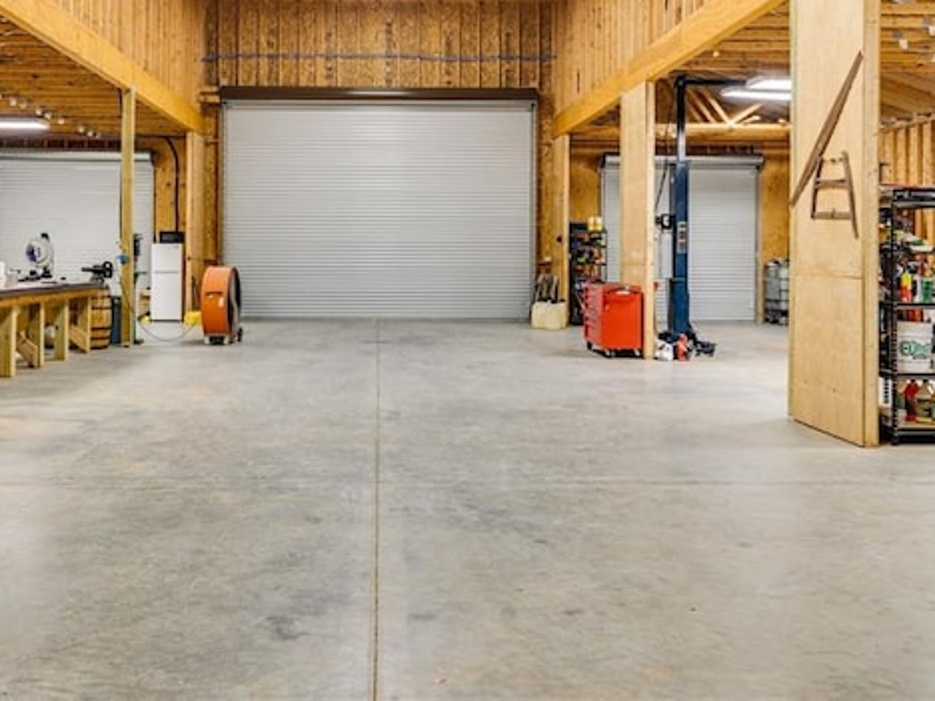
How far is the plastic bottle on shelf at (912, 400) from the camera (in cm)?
611.3
